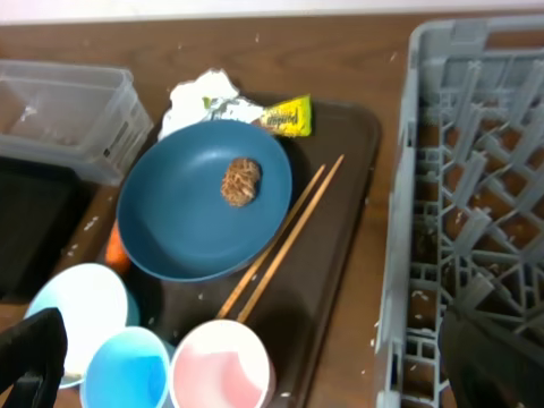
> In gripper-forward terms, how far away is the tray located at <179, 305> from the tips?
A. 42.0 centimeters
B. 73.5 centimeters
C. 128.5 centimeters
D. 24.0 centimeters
D
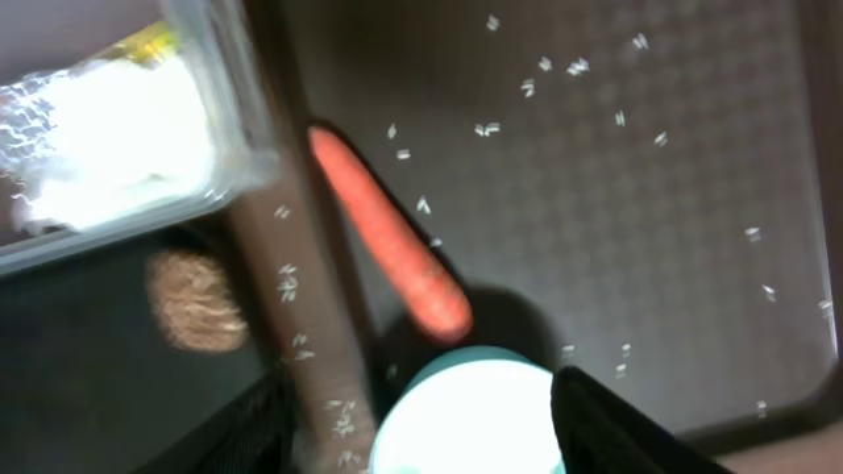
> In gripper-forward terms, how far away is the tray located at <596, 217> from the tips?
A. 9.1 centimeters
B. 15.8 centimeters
B
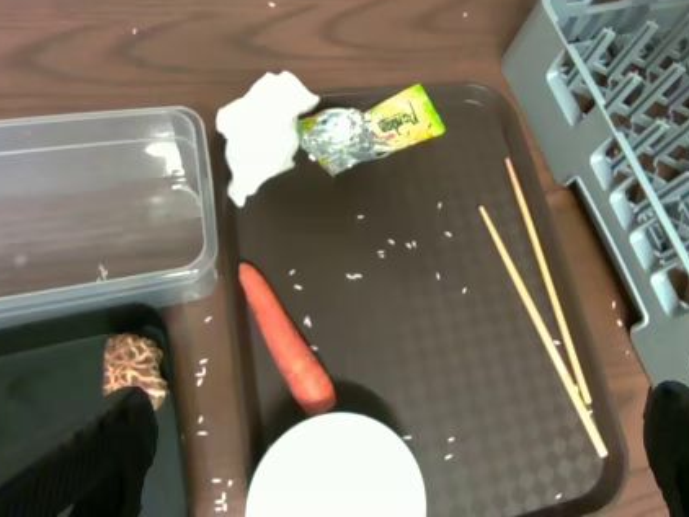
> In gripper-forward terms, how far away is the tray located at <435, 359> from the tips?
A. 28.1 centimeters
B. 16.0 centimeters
A
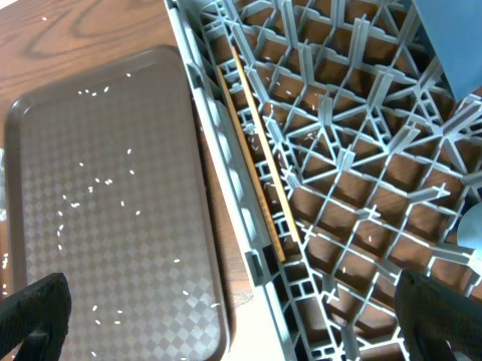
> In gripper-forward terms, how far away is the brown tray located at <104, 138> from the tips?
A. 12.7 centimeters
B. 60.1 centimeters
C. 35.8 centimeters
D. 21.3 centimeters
C
